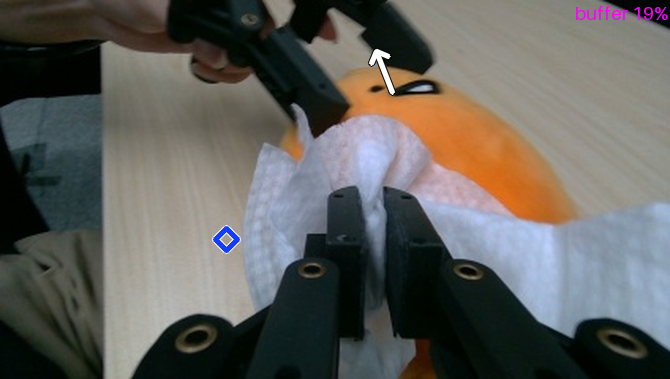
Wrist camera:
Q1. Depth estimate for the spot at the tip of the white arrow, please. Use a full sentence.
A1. Looking through the camera, the spot at the tip of the white arrow is about 0.185 metres away.

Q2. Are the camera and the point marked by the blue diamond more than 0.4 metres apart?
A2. no

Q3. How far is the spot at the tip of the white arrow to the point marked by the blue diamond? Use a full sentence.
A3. The Euclidean distance from the spot at the tip of the white arrow to the point marked by the blue diamond measures 0.138 metres.

